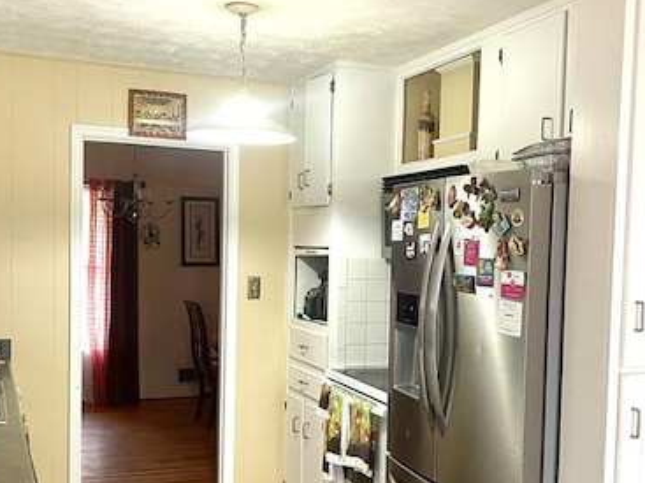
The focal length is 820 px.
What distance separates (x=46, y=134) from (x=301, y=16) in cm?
156

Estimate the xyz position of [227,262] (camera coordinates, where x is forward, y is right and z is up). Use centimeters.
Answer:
(435, -51, -11)

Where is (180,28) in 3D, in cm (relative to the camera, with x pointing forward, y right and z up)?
(334, -57, 85)

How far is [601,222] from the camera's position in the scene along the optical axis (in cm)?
219

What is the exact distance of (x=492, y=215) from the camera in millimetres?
2466

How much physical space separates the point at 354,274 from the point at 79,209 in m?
1.40

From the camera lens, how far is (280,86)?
14.7 ft

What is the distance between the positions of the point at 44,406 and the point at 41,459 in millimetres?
263

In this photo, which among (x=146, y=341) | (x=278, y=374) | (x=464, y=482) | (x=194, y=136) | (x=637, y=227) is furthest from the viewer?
(x=146, y=341)

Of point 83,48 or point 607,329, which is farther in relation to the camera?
point 83,48

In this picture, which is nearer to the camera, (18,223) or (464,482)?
(464,482)

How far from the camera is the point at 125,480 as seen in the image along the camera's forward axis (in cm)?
490

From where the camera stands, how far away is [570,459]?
2.28 m

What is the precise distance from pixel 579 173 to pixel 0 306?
2833 millimetres

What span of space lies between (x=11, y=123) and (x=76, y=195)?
45cm

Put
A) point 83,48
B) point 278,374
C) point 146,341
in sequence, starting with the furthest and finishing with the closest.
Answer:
point 146,341, point 278,374, point 83,48

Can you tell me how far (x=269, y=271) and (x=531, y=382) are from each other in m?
2.30

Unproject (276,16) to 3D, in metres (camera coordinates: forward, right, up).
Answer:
(3.14, -0.17, 0.84)

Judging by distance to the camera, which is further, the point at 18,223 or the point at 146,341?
the point at 146,341

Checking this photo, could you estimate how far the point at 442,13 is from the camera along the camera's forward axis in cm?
306

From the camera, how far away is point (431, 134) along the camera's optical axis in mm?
3791

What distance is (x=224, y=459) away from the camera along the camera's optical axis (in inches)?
171

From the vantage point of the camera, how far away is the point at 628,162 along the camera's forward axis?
7.06ft
